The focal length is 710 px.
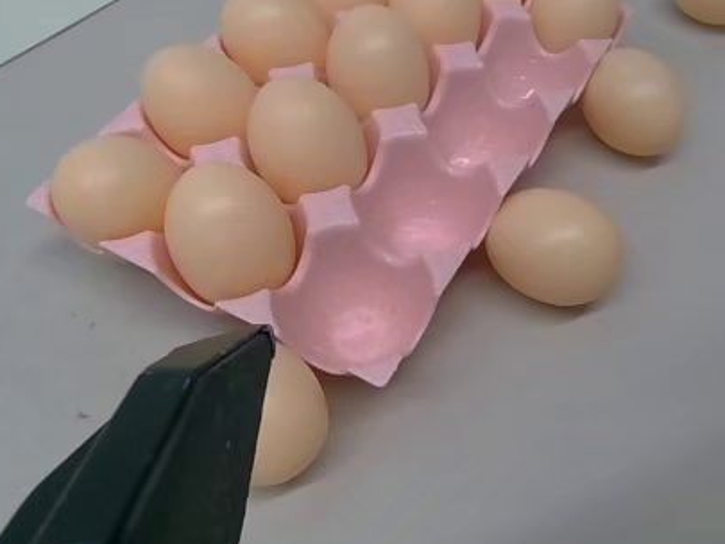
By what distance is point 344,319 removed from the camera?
0.229 meters

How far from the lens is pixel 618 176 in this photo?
11.08 inches

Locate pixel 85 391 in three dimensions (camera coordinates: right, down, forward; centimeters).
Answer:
(-8.4, 3.7, 22.3)

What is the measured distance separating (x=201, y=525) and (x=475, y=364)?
16.3 centimetres

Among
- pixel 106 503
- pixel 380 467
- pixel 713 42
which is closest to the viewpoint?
pixel 106 503

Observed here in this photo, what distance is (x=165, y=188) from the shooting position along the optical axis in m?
0.231

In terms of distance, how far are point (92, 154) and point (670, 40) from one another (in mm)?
271

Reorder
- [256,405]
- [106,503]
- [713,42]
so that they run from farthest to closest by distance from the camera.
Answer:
[713,42], [256,405], [106,503]

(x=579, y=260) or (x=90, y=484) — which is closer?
(x=90, y=484)

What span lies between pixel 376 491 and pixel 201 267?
3.29 inches

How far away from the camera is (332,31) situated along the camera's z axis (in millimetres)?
287

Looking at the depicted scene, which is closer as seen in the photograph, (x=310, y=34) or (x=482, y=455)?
(x=482, y=455)

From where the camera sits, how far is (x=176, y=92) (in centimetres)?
24.9

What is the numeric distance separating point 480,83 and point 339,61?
0.179ft

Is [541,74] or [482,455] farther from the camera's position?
[541,74]

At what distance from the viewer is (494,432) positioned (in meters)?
0.212

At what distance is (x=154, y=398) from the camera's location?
7.4 cm

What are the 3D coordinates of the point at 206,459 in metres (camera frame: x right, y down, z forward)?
(-0.017, 0.020, 0.076)

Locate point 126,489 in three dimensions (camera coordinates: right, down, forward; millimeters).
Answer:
(-21, 19, 63)

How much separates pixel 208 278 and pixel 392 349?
0.059m

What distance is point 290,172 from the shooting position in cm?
23.5

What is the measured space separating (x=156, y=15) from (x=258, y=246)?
0.184m

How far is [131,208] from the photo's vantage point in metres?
0.225
